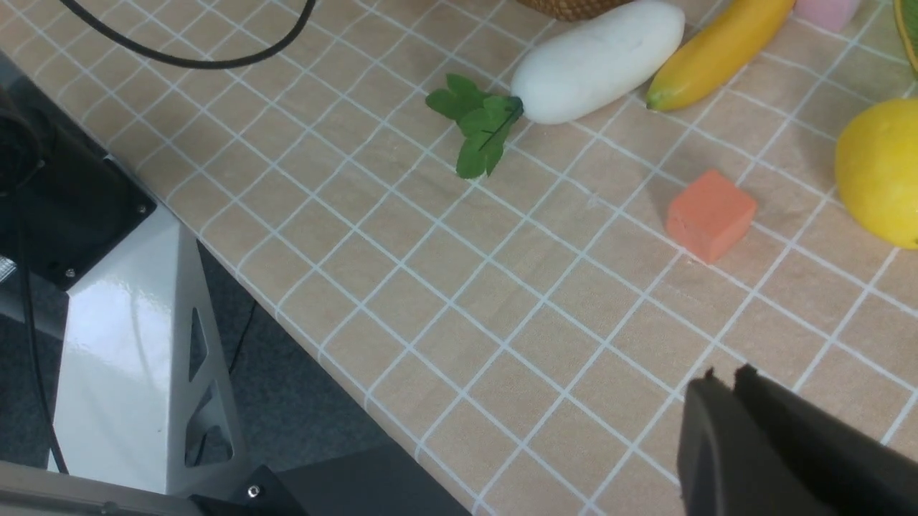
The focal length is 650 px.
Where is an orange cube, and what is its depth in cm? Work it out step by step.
Position in the image: (711, 216)
Opposite edges: (684, 247), (734, 185)
Apparent size = sqrt((734 - 684)**2 + (247 - 185)**2) = 80 px
Physical size ~ 4.7 cm
Depth = focal length * physical size / apparent size = 650 * 4.7 / 80 = 38.2 cm
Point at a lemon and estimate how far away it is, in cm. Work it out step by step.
Position in the image: (878, 172)
Opposite edges: (876, 104), (876, 235)
Apparent size = 235 - 104 = 131 px
Physical size ~ 7.4 cm
Depth = focal length * physical size / apparent size = 650 * 7.4 / 131 = 36.7 cm
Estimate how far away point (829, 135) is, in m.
0.425
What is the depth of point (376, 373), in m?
0.419
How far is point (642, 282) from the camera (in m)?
0.409
